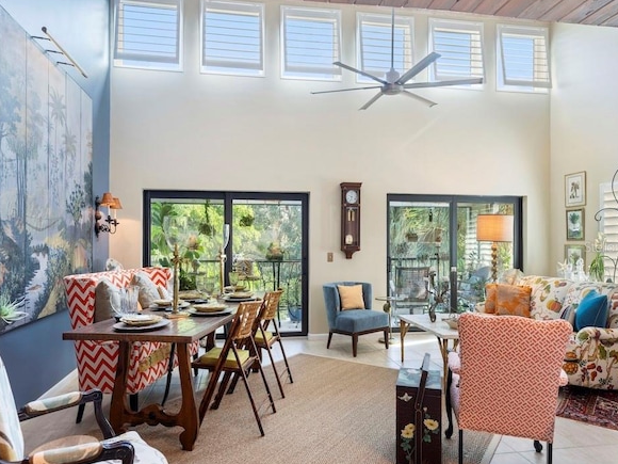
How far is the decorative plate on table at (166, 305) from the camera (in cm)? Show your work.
Edges: (150, 304), (189, 306)
Physical size ~ 30.8 cm
Apparent size = sqrt((189 - 150)**2 + (306 - 304)**2) = 39 px
Focal length ~ 400 px
Depth = focal length * physical size / apparent size = 400 * 30.8 / 39 = 315.9 cm
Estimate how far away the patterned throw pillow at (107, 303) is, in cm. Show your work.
Edges: (105, 279), (103, 321)
Physical size ~ 30.5 cm
Apparent size = sqrt((105 - 103)**2 + (321 - 279)**2) = 42 px
Depth = focal length * physical size / apparent size = 400 * 30.5 / 42 = 290.5 cm
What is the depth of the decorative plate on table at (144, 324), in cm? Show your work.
Edges: (115, 323), (169, 323)
Physical size ~ 32.6 cm
Apparent size = 169 - 115 = 54 px
Depth = focal length * physical size / apparent size = 400 * 32.6 / 54 = 241.5 cm
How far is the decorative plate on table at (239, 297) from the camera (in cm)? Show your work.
Edges: (224, 298), (254, 295)
Physical size ~ 27.7 cm
Apparent size = sqrt((254 - 224)**2 + (298 - 295)**2) = 30 px
Depth = focal length * physical size / apparent size = 400 * 27.7 / 30 = 369.3 cm
